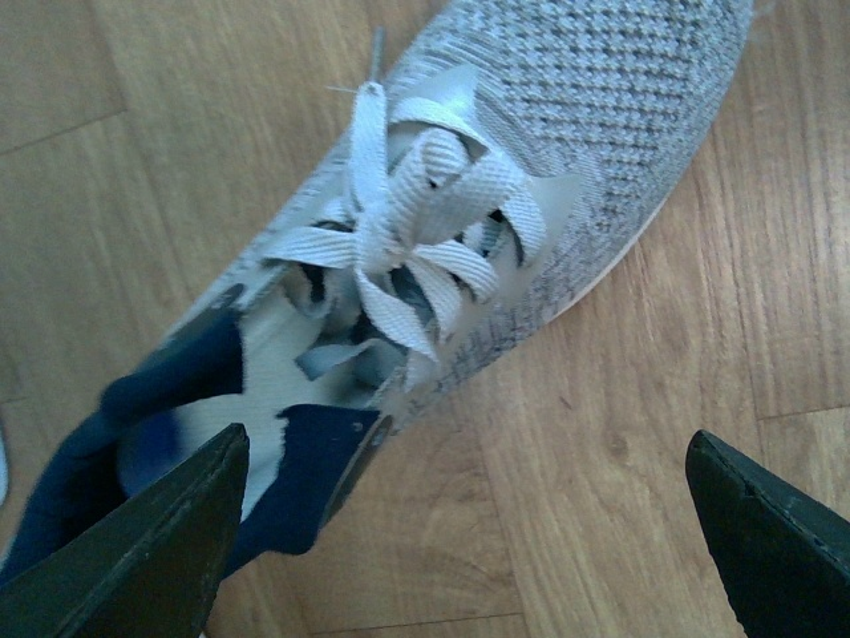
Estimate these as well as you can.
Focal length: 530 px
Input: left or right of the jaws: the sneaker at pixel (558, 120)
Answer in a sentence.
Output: Measured against the claw, the sneaker at pixel (558, 120) lies right.
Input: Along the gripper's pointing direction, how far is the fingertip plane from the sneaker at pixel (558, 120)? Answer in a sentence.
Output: The along-axis distance from the fingertips to the sneaker at pixel (558, 120) works out to 6.1 centimetres.
